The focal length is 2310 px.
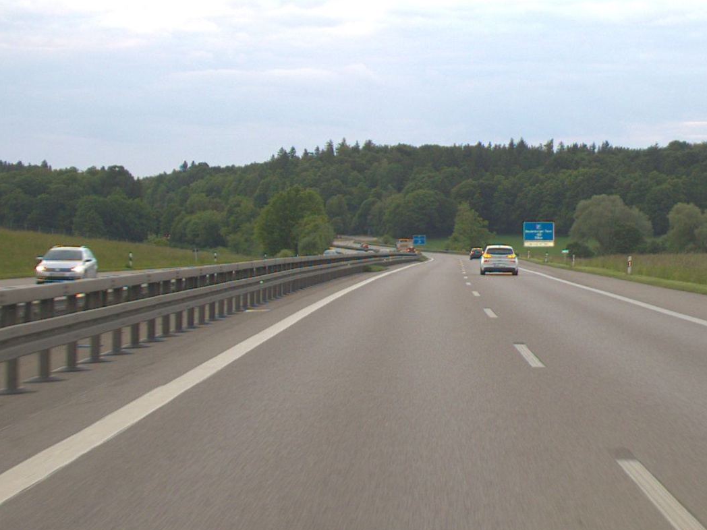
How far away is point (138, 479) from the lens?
14582mm

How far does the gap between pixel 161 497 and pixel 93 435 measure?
4299mm

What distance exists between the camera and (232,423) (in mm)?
18714

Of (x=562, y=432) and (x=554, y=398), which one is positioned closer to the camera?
(x=562, y=432)

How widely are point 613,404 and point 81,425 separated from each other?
541 centimetres

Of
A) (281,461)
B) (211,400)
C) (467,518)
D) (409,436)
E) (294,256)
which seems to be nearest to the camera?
(467,518)

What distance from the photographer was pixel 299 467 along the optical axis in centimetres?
1526

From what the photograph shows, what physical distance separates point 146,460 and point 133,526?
359 cm

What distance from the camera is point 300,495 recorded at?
1366 centimetres

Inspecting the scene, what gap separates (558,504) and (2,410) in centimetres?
888

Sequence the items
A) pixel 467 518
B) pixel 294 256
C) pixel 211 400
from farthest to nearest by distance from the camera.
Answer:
pixel 294 256 > pixel 211 400 > pixel 467 518

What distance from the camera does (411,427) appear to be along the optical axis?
1871 cm

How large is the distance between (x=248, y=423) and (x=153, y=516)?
6.10m

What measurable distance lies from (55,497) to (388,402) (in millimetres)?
8316

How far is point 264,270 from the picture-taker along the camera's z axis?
175ft

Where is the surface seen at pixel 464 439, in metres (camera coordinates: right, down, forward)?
(0.84, 1.32, 17.45)

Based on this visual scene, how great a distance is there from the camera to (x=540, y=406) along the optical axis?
68.6ft

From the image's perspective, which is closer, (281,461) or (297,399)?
(281,461)

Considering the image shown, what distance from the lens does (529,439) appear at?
17.5 metres

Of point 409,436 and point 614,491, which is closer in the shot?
point 614,491

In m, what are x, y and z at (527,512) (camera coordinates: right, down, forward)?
(0.97, 1.38, 12.87)

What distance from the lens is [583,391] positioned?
23149 millimetres

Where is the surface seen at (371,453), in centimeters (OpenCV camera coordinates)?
(13, 133, 1648)
